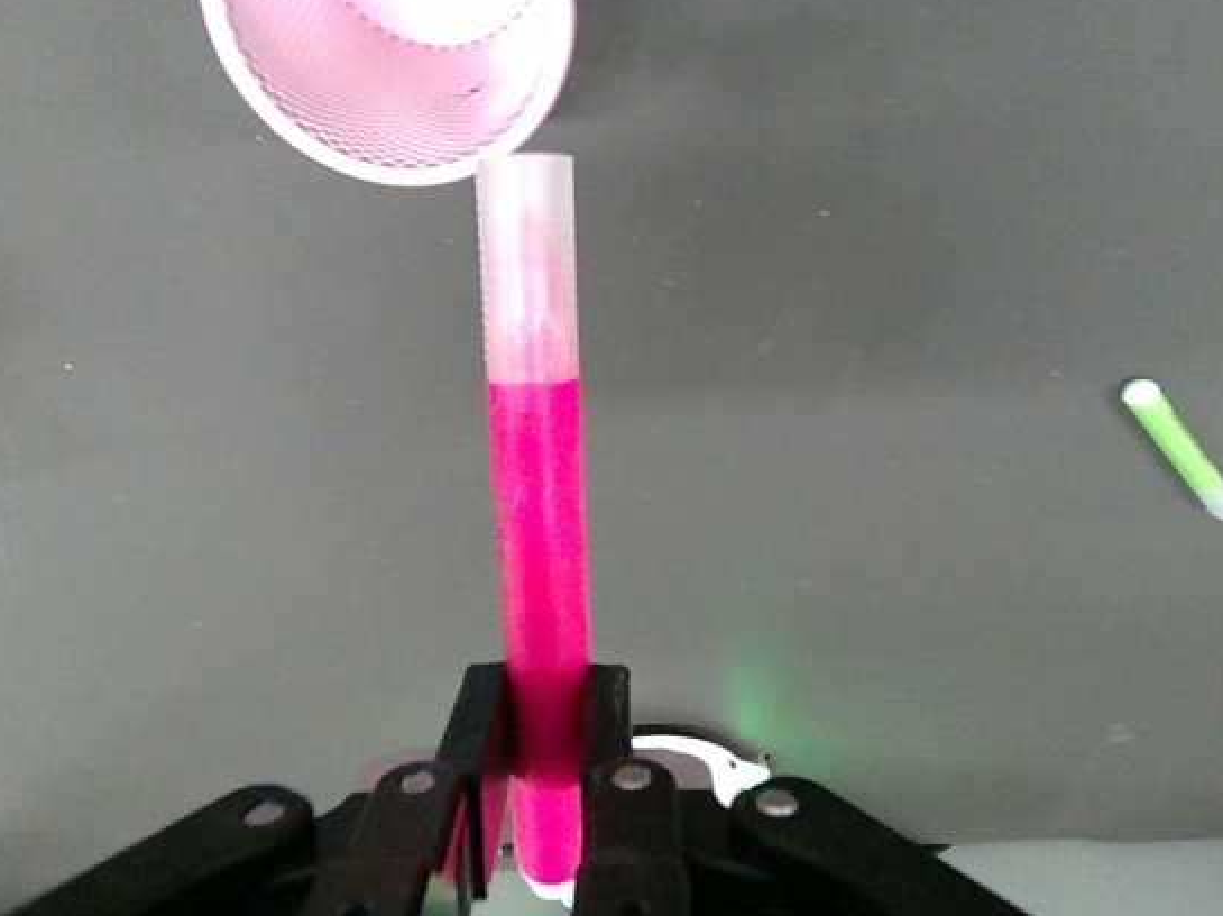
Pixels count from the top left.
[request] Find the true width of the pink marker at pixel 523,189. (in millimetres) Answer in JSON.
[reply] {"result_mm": 13}
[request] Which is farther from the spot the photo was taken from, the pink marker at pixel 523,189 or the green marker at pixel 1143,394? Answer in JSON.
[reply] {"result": "green marker"}
